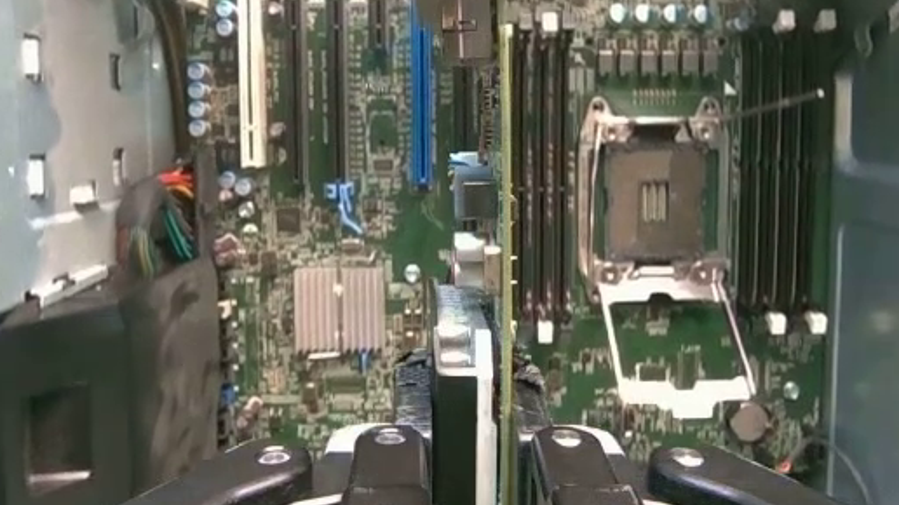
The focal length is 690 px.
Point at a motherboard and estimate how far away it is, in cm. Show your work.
Position in the image: (661, 18)
Endpoints: (218, 167), (826, 167)
Span in the image = 826 − 218 = 608 px
Real span ≈ 30.4 cm
Depth = focal length × real span / span in the image = 690 × 30.4 / 608 = 34.5 cm
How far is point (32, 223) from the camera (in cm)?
21.8
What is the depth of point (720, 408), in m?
0.351
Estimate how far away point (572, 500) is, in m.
0.088
